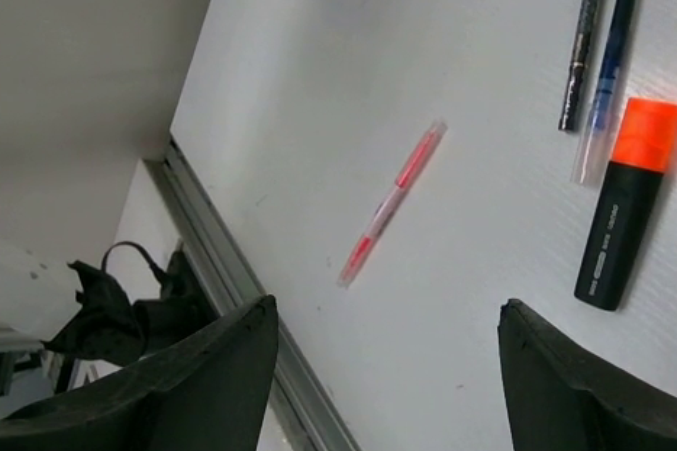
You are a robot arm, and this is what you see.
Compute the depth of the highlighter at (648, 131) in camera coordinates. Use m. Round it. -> 0.27m
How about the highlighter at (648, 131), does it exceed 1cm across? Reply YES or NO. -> YES
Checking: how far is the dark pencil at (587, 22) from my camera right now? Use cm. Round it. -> 31cm
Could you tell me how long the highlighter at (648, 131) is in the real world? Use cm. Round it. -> 10cm
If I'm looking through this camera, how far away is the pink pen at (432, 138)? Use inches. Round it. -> 15in
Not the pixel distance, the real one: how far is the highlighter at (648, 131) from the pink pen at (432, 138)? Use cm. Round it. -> 16cm
